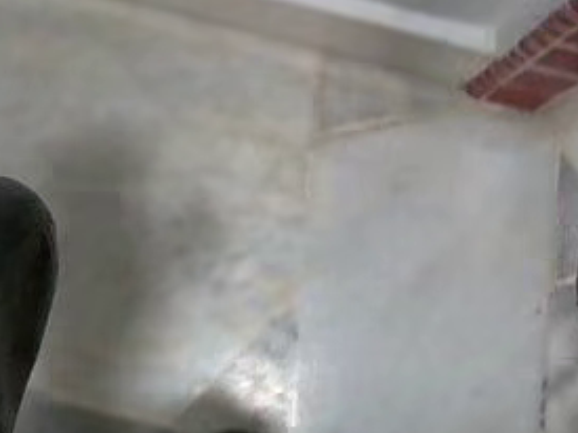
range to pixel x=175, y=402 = 0.680 m.
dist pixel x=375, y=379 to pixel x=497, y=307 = 0.118 m.
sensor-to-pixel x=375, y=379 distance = 0.699 m.
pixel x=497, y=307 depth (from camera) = 0.717 m.
